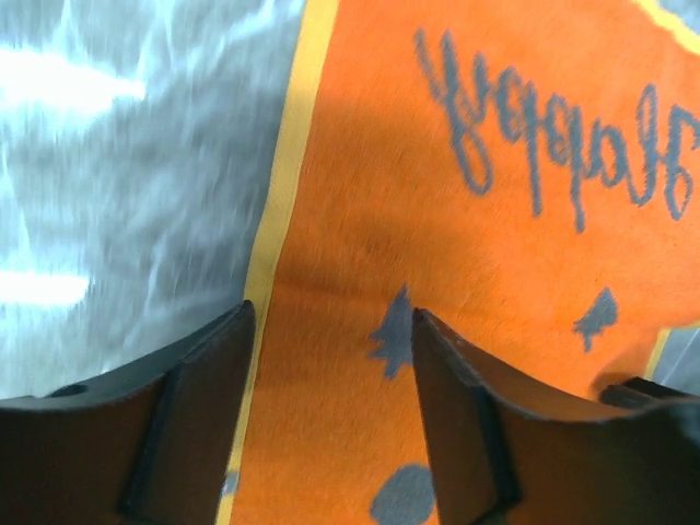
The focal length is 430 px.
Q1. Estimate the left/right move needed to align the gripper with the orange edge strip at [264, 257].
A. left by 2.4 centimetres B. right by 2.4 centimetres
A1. A. left by 2.4 centimetres

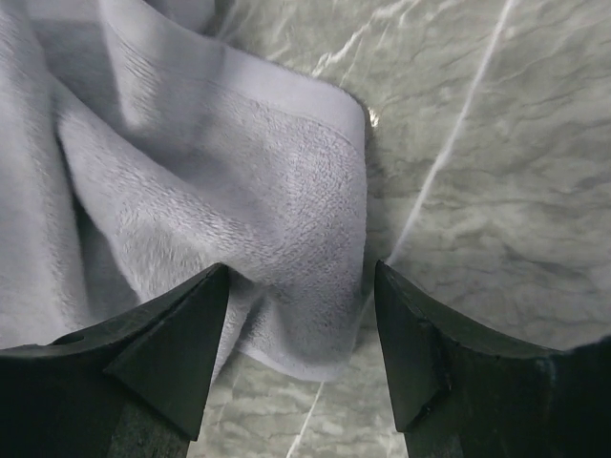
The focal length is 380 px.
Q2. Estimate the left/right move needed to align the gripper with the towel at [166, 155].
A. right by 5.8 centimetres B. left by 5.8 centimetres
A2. B. left by 5.8 centimetres

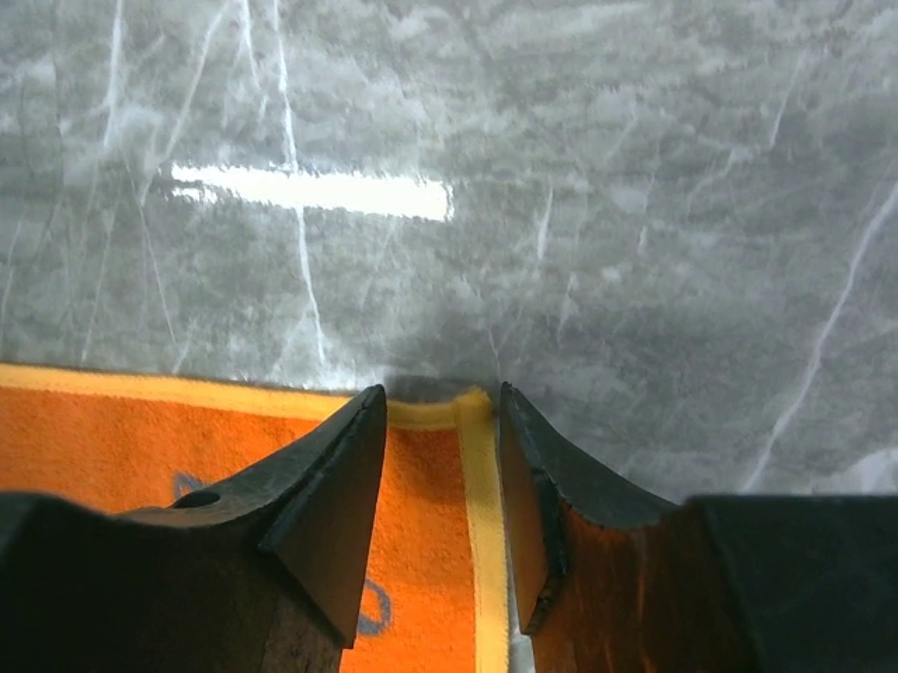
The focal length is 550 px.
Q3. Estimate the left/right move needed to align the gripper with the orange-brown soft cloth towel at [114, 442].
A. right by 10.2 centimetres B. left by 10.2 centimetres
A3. B. left by 10.2 centimetres

